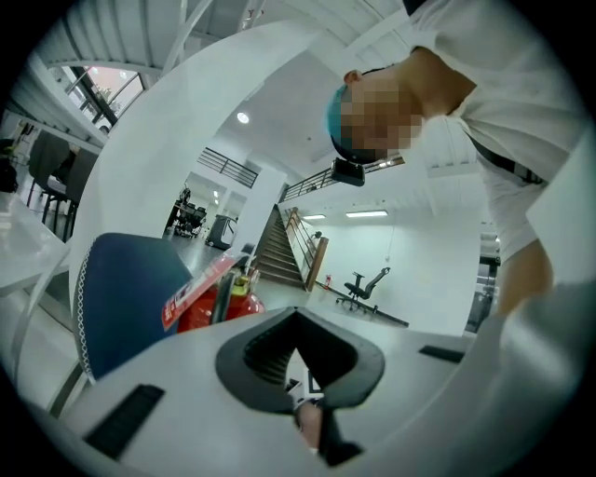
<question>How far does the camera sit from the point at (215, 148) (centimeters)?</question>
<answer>492.2cm</answer>
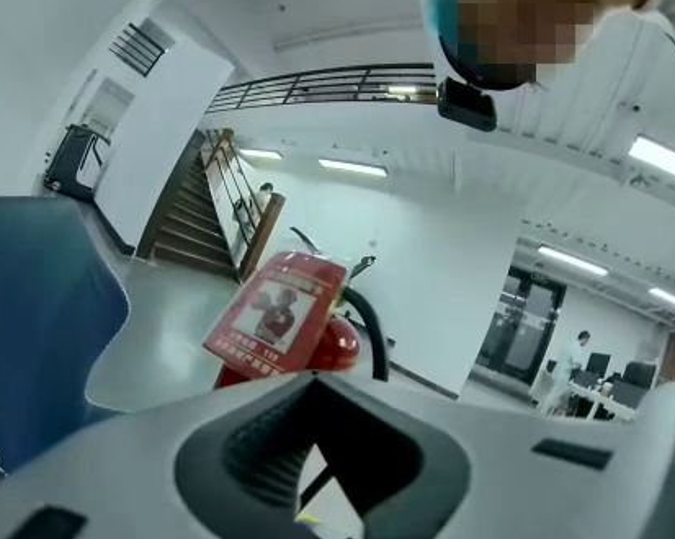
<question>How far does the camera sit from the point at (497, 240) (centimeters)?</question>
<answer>290.7cm</answer>
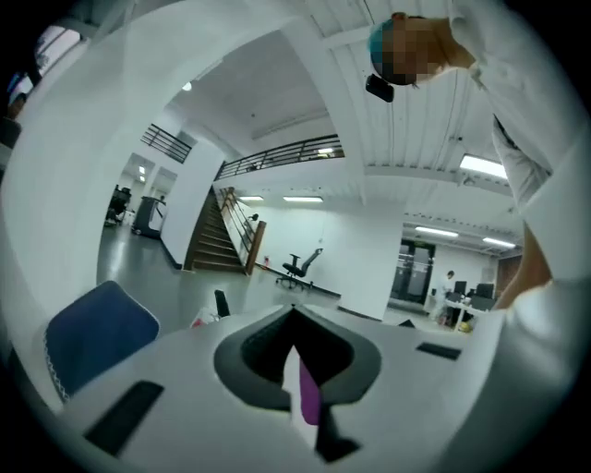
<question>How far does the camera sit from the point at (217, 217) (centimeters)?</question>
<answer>364.6cm</answer>
